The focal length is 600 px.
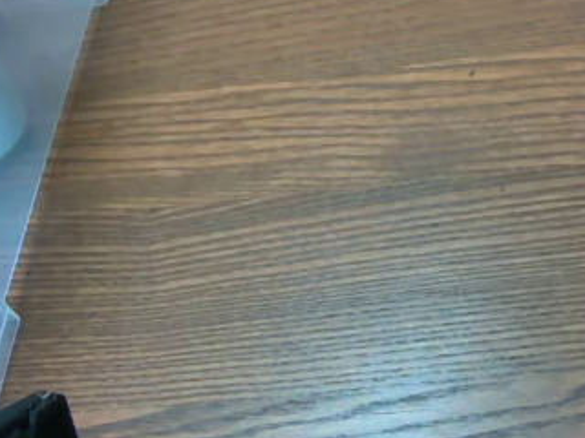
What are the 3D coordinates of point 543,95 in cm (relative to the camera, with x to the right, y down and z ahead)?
(12.0, -5.9, 27.1)

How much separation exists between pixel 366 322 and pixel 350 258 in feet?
0.096

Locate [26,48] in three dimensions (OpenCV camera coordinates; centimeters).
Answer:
(-12.0, -7.8, 27.9)

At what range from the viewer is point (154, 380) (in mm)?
233

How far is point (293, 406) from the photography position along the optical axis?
217 mm

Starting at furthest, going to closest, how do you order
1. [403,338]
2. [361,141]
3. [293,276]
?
1. [361,141]
2. [293,276]
3. [403,338]

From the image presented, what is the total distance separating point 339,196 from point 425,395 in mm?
95

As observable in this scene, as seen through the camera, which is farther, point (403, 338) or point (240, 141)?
point (240, 141)

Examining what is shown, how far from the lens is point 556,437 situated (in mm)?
193

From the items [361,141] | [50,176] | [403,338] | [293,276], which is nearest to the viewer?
[403,338]

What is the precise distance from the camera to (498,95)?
27.6cm

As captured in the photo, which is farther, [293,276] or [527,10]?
[527,10]

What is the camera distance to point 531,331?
0.700 ft

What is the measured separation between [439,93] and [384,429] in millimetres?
161

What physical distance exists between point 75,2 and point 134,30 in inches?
1.37

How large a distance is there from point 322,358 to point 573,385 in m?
0.090

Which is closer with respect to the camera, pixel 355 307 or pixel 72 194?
pixel 355 307

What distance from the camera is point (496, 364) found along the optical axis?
210 millimetres

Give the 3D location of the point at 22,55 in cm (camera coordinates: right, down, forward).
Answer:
(-12.0, -7.3, 27.5)

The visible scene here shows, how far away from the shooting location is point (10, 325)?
25.5cm

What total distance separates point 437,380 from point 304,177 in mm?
109

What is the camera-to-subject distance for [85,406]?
0.767 ft

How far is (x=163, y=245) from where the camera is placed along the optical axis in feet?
0.875
